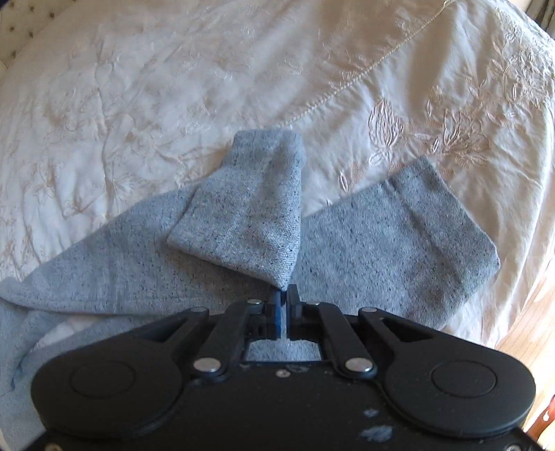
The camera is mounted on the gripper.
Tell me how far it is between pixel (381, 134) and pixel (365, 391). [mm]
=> 248 mm
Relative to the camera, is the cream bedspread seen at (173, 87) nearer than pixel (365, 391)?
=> no
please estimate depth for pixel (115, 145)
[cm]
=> 28.4 cm
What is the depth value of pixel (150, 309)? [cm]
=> 17.6 cm
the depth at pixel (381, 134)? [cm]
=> 24.1 cm
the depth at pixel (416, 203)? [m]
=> 0.219 m
